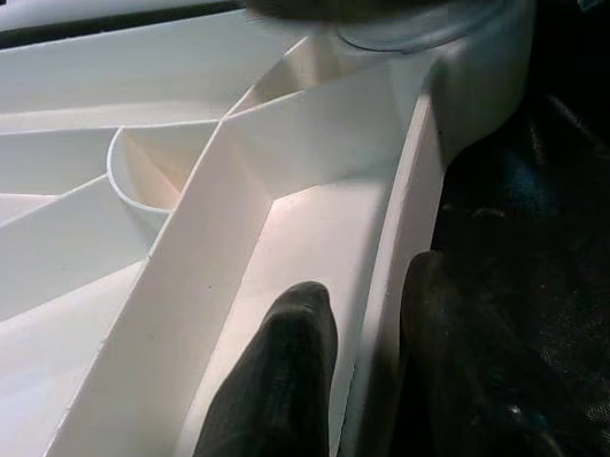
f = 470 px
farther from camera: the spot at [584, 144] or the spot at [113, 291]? the spot at [113, 291]
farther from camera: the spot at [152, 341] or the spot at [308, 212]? the spot at [308, 212]
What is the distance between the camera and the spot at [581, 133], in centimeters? 12.6 cm
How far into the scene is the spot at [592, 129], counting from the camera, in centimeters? 12.6 cm
